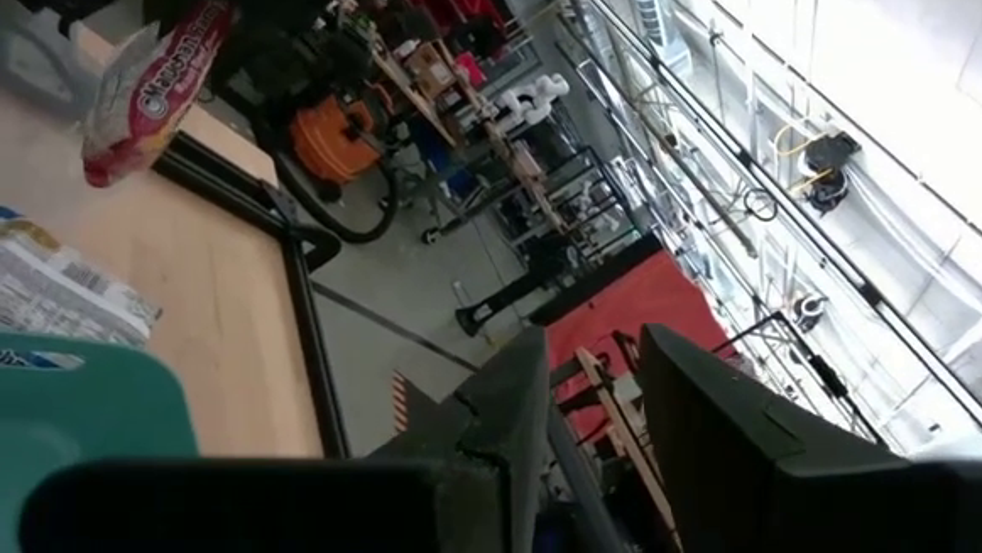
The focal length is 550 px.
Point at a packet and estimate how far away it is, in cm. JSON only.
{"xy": [158, 68], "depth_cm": 33.8}
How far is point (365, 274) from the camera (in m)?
2.98
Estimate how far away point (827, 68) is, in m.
3.90
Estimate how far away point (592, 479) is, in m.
2.64
